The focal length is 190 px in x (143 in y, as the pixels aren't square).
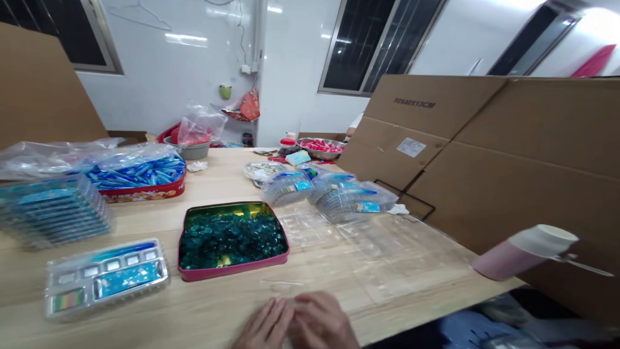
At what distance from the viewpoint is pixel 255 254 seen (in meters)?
0.39

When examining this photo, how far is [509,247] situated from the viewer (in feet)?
1.74

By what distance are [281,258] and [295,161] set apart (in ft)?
2.24

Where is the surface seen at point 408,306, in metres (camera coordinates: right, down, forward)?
(0.197, 0.362, 0.412)

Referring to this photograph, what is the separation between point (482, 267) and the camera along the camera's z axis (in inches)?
22.34

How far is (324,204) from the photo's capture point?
64.1cm

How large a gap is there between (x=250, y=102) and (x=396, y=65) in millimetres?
2013

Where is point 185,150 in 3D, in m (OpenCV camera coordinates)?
(-0.591, -0.151, 0.799)

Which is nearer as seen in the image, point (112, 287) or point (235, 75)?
point (112, 287)

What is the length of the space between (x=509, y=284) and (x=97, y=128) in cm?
169.7

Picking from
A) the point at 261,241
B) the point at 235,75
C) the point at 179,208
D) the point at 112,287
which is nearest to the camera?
the point at 112,287

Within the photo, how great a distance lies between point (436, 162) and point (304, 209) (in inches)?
18.43

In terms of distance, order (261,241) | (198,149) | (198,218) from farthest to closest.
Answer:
(198,149)
(198,218)
(261,241)

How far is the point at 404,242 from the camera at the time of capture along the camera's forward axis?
601 millimetres

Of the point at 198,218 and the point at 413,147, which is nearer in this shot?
the point at 198,218

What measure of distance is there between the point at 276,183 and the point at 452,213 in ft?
1.84

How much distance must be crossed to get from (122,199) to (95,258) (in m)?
0.38

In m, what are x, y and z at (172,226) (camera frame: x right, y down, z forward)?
(-0.389, 0.197, 0.453)

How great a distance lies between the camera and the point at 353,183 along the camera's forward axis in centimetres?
73.1

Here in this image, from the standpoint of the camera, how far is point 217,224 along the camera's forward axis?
448 millimetres

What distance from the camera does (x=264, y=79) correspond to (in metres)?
1.60

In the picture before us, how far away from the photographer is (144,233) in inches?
15.96

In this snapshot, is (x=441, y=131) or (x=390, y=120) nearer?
(x=441, y=131)
